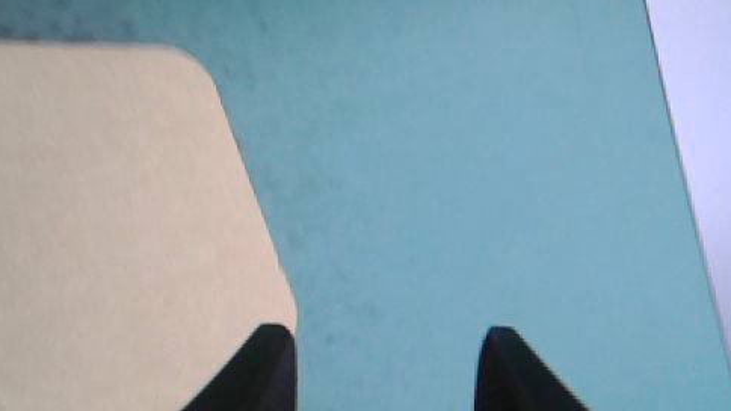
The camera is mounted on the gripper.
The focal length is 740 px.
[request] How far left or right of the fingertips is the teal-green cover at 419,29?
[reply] Approximately 0.6 inches to the right.
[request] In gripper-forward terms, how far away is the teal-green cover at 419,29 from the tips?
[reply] Around 8.3 inches forward.
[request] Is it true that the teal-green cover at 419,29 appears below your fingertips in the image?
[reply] No.
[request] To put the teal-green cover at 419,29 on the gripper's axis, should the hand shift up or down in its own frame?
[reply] Go up.
